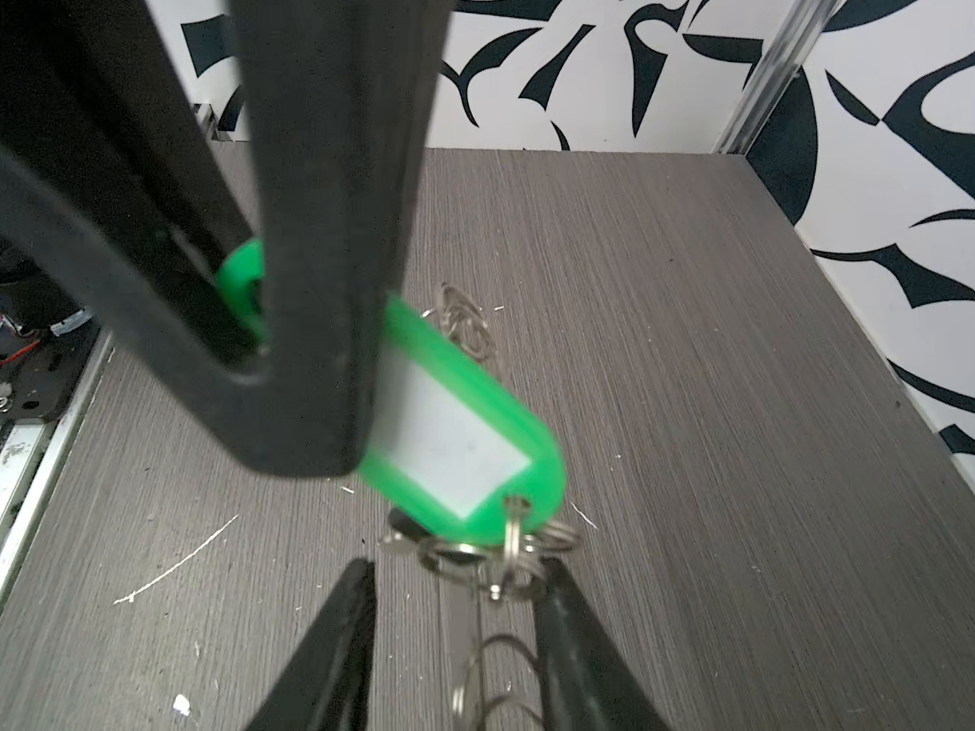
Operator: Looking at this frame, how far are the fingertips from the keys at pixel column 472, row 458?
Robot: 47 mm.
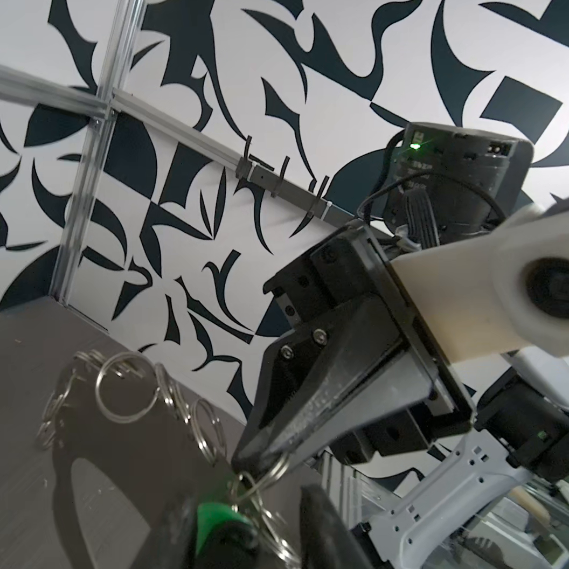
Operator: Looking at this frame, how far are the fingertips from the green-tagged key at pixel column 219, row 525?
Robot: 13 mm.
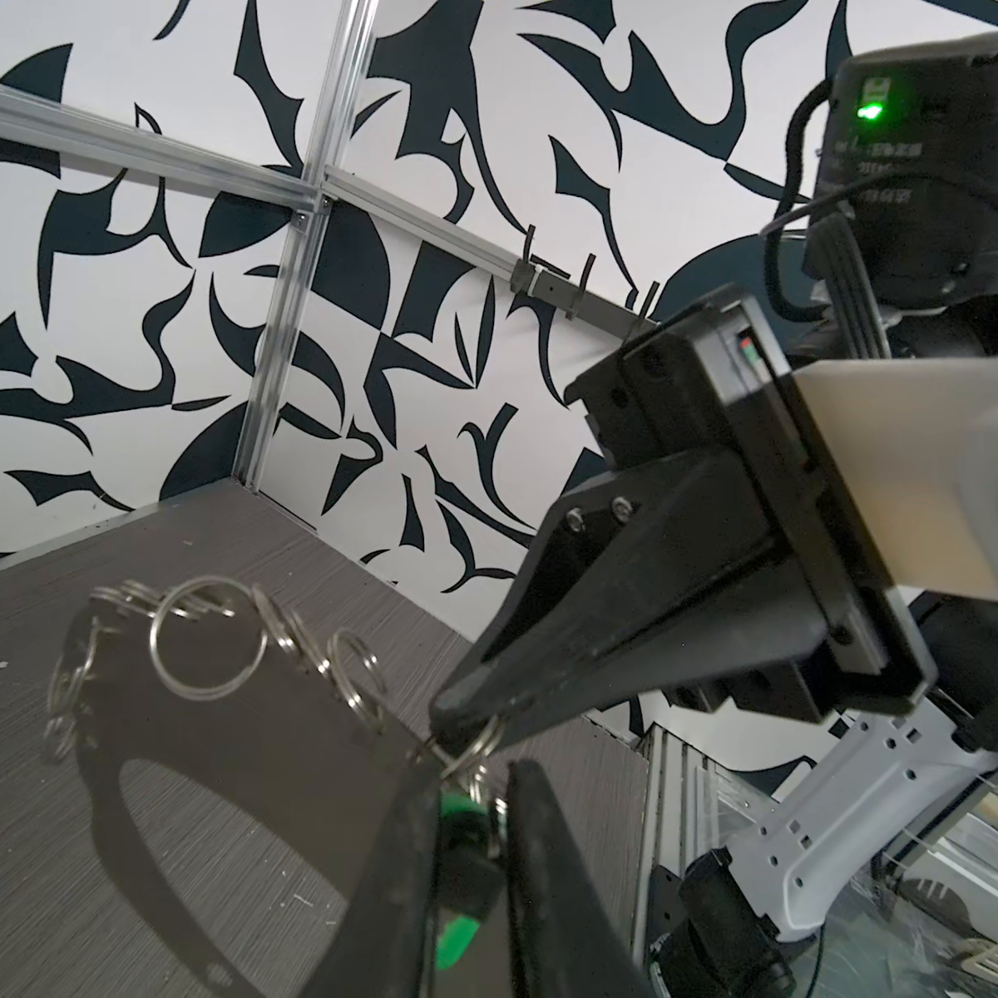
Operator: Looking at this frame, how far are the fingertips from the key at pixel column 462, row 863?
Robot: 9 mm.
